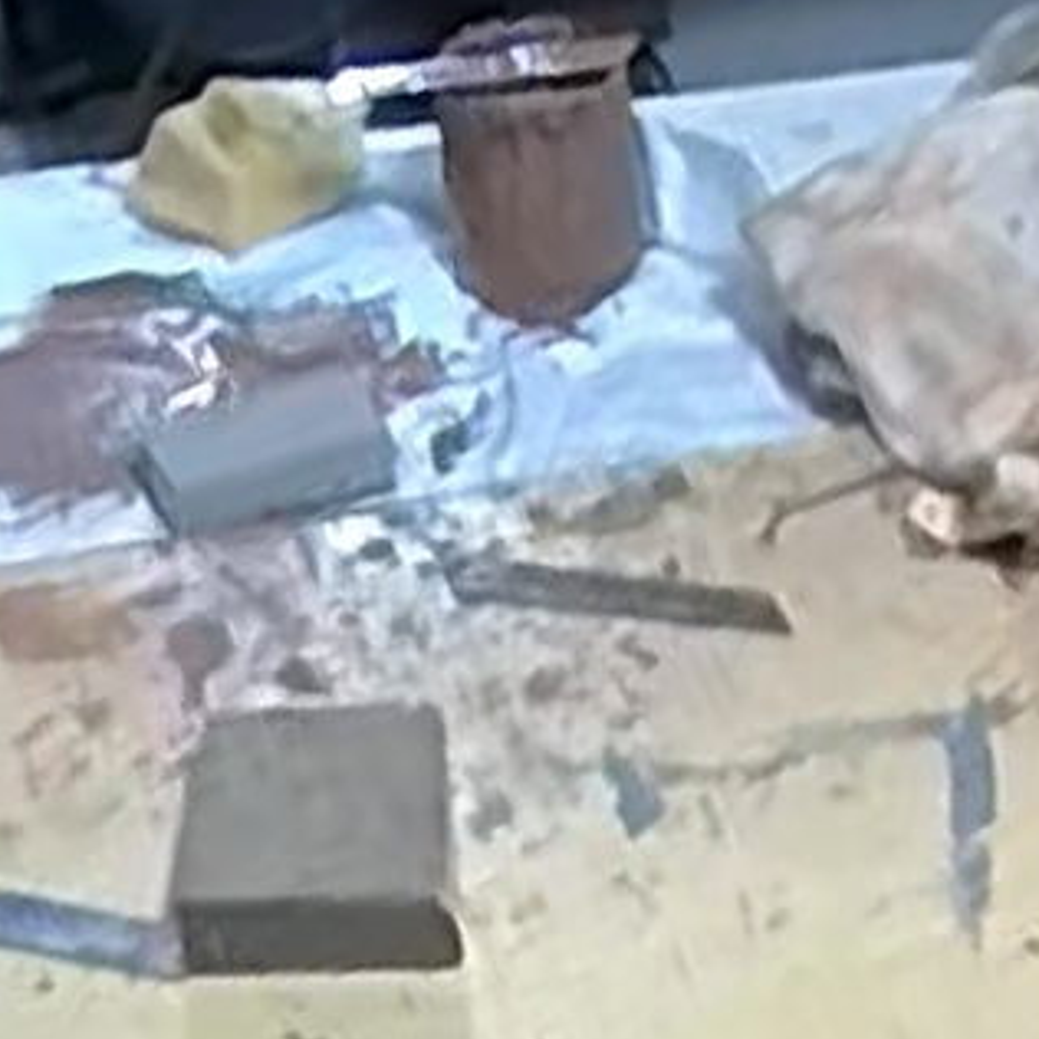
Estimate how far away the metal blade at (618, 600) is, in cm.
73.8
